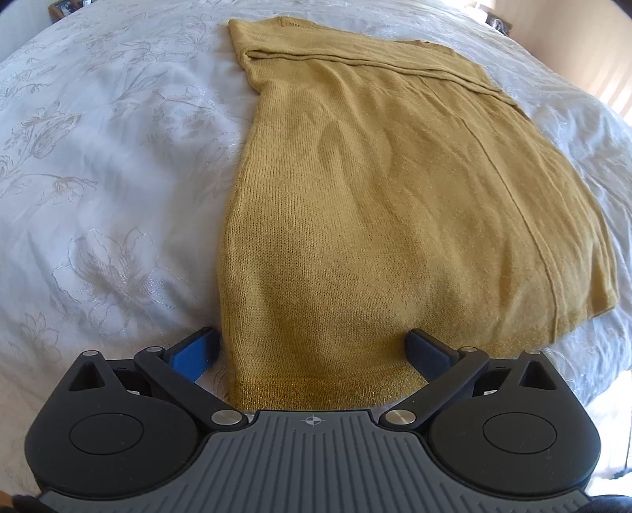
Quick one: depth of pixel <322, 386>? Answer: 12.4 centimetres or so.
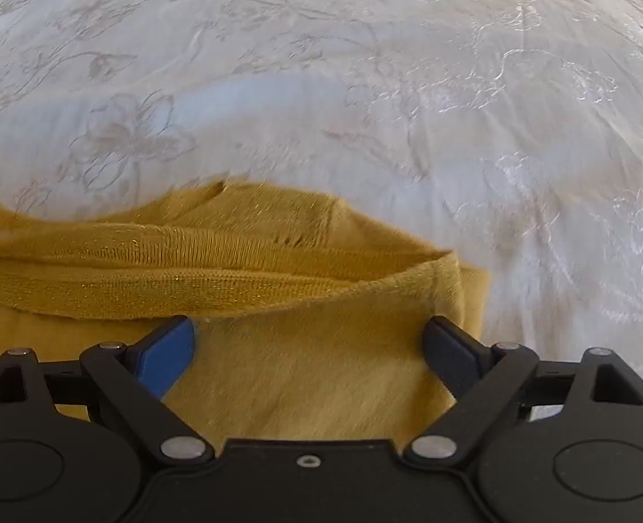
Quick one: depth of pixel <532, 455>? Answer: 5.3 centimetres or so.
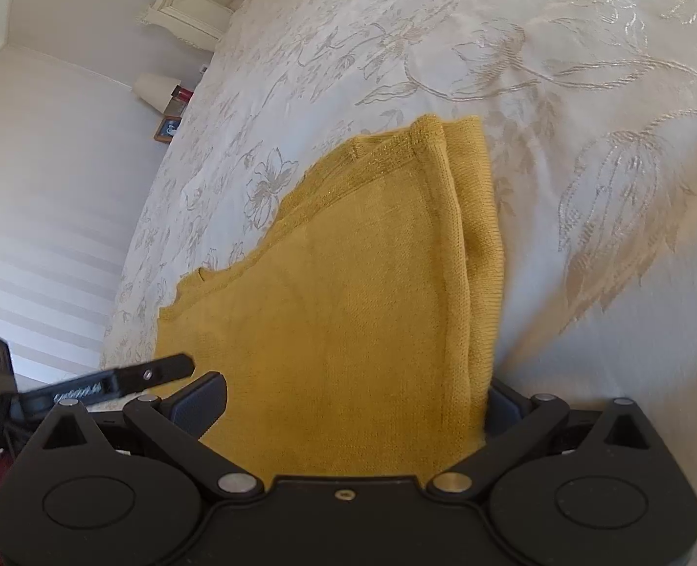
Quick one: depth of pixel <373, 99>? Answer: 20.6 centimetres or so.
